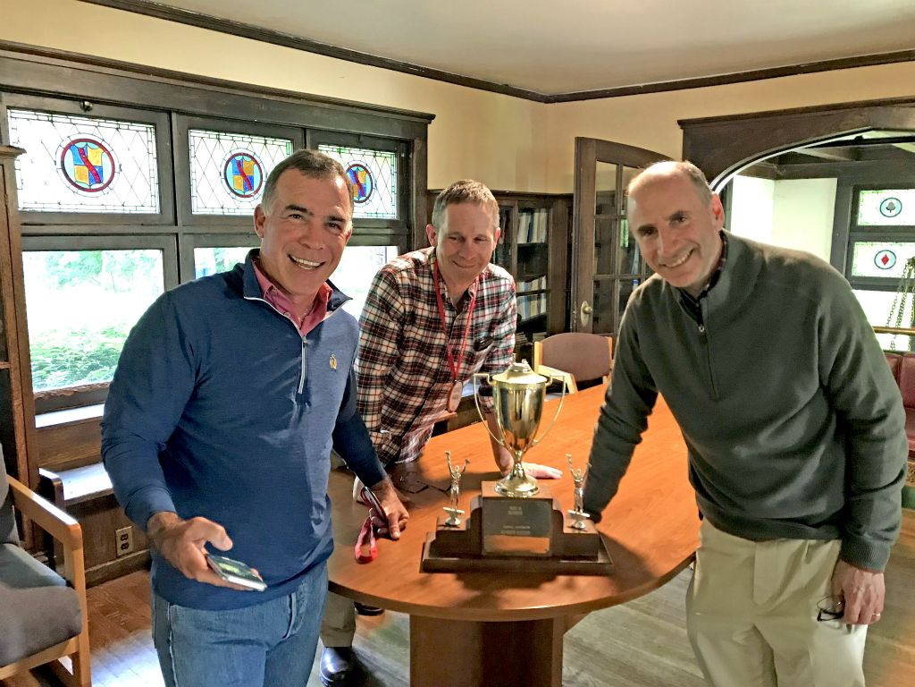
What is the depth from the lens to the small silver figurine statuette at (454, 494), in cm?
153.4
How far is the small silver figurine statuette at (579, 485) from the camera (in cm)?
153.4
